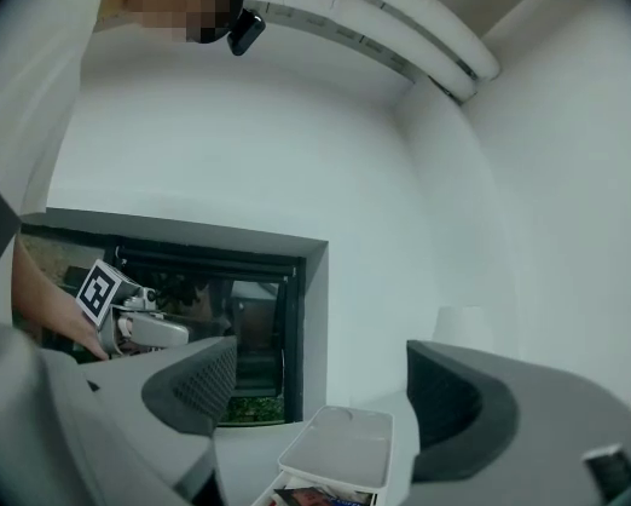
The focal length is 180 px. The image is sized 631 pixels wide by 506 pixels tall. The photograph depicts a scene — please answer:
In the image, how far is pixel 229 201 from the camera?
55.4 cm

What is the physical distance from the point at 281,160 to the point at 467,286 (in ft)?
3.15

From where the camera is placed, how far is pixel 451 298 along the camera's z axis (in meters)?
0.72

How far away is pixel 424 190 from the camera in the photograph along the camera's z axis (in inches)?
36.63

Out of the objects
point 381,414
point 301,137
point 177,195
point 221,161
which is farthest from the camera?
point 301,137

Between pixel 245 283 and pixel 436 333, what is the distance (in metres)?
0.83

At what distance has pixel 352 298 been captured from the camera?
0.63m

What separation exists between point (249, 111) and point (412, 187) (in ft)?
3.07

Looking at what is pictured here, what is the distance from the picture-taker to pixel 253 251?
31.90 inches

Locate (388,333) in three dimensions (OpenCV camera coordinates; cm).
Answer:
(28.5, 31.5, 64.6)

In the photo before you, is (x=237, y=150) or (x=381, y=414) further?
(x=237, y=150)

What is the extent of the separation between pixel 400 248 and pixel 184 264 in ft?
3.19

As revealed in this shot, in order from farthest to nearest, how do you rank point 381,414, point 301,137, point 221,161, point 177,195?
point 301,137
point 221,161
point 177,195
point 381,414

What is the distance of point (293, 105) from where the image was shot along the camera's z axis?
0.79 m

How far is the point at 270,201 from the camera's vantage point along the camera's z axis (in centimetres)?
61.2

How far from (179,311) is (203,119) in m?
0.91

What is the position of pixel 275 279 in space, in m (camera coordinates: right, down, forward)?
(-0.192, 0.123, 0.847)

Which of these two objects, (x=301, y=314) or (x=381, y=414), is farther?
(x=301, y=314)

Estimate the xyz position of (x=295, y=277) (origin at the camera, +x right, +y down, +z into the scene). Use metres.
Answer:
(-0.096, 0.119, 0.861)

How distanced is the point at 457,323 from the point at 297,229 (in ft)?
1.86

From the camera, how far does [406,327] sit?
2.248ft

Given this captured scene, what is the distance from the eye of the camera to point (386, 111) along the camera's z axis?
43.57 inches
